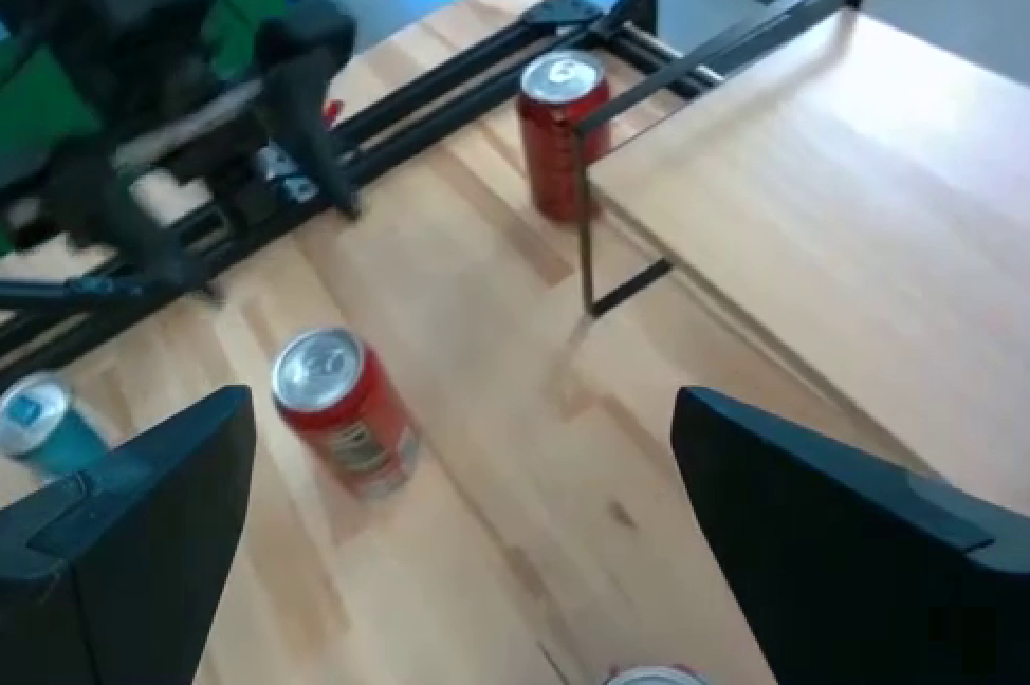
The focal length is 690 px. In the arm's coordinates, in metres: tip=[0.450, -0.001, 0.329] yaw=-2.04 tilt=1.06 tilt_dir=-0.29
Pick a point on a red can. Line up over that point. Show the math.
Red can: at (563, 81)
Spot straight below the gripper: below the picture
Gap right in the picture ≈ 0.029 m
Gap up in the picture ≈ 0.358 m
Picture right, in the arm's axes = (cos(yaw), sin(yaw)) = (cos(-2.04), sin(-2.04)) = (-0.452, -0.892)
Picture up, in the arm's axes = (-sin(yaw), cos(yaw)) = (0.892, -0.452)
Move = gap right * picture right + gap up * picture up = 0.029 * (-0.452, -0.892) + 0.358 * (0.892, -0.452) = (0.306, -0.188) m
New position = tip + move = (0.450, -0.001) + (0.306, -0.188) = (0.756, -0.189) m
Length of the move = sqrt(0.306^2 + (-0.188)^2) = 0.359 m
Lined up before the move (within 0.02 m)? 0.359 >= 0.02, so no
